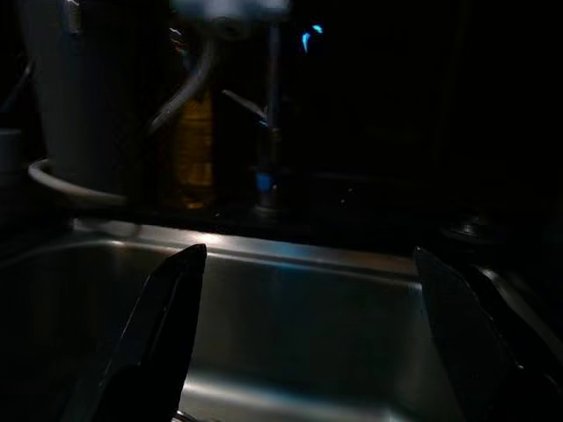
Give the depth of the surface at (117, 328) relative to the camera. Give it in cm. 6.9
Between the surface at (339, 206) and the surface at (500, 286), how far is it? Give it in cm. 21.5
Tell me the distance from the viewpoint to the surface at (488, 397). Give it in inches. 2.8
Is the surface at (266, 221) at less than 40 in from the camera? Yes.
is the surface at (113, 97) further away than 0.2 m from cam Yes.
